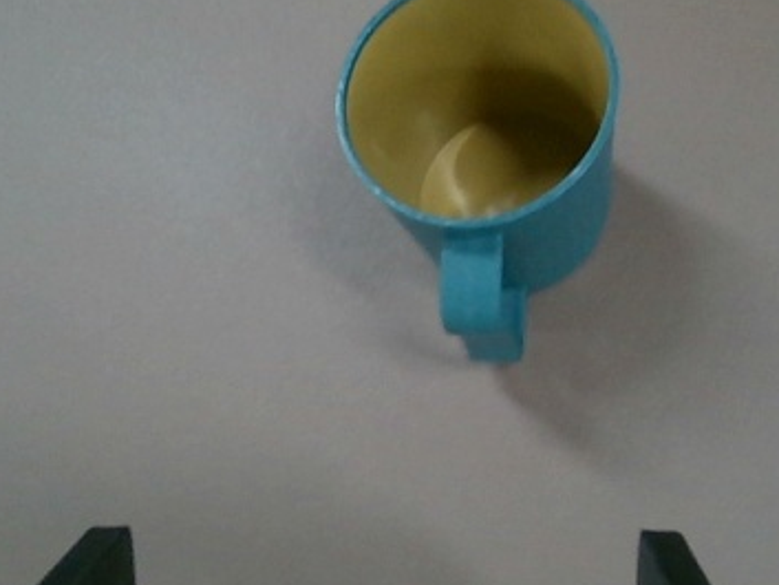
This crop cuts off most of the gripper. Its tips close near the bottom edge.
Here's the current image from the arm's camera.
<question>I need to center on the cup. Shift left or right?</question>
<answer>right</answer>
<question>The cup: how far in front of the fingers, along the direction the hand points in millimeters?</question>
<answer>156 millimeters</answer>
<question>you need to point at the cup - up or down in your camera picture?</question>
<answer>up</answer>
